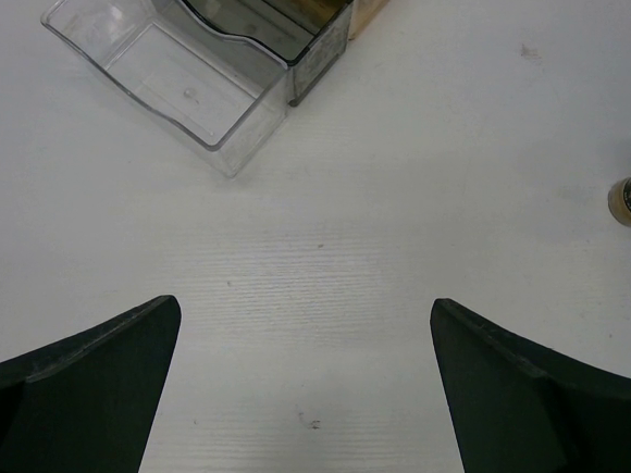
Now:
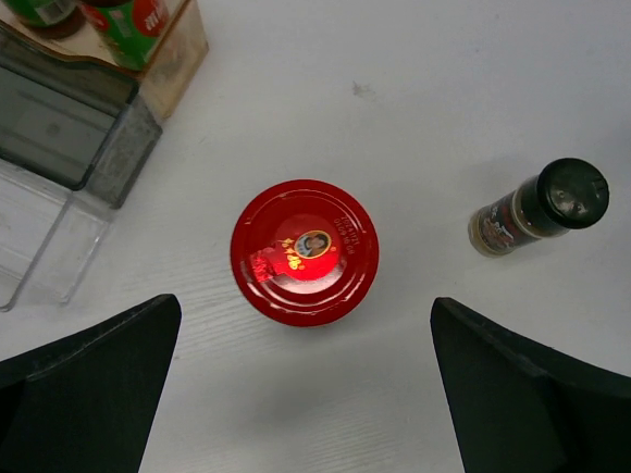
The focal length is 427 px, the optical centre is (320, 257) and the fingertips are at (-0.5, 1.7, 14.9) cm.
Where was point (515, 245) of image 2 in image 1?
out of view
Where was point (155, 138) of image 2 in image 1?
[340, 53]
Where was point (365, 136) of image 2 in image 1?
[524, 94]
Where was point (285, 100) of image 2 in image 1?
[458, 48]
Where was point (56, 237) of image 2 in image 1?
[259, 106]
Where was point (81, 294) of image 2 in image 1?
[247, 171]
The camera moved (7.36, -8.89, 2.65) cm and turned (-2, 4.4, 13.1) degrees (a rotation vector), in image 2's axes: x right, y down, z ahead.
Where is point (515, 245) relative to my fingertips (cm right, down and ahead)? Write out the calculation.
Match in image 1: out of view, so can't triangulate
Depth ≈ 28.9 cm
Right of the camera = (x - centre x) × depth / focal length = (515 - 320) × 28.9 / 427 = 13.2 cm
Down from the camera = (y - centre y) × depth / focal length = (245 - 257) × 28.9 / 427 = -0.8 cm
Offset = (right, down, depth) - fingertips = (13.2, -0.8, 28.9) - (-0.5, 1.7, 14.9) = (13.7, -2.5, 14.0) cm
Between the fingers? no
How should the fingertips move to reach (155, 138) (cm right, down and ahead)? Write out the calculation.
Match in image 1: (340, 53)
Lens distortion: small
Corrected for the turn = (340, 53) rotated by (2, -4.4, -13.1) degrees = (258, 38)
Shift in x = 258 - 155 = 103 px
Pixels from centre = 258 - 320 = -62 px
Depth = (focal length × move right - pixels from centre × move ahead) / shift = (427 × 7.36 - (-62) × 2.65) / 103 = (3142.72 - (-164.3)) / 103 = 3307.02 / 103 = 32.1 cm
Right of the camera ≈ -12.5 cm
Down from the camera ≈ -9.0 cm
Offset = (right, down, depth) - fingertips = (-12.5, -9.0, 32.1) - (-0.5, 1.7, 14.9) = (-12.0, -10.7, 17.2) cm
Between the fingers? no
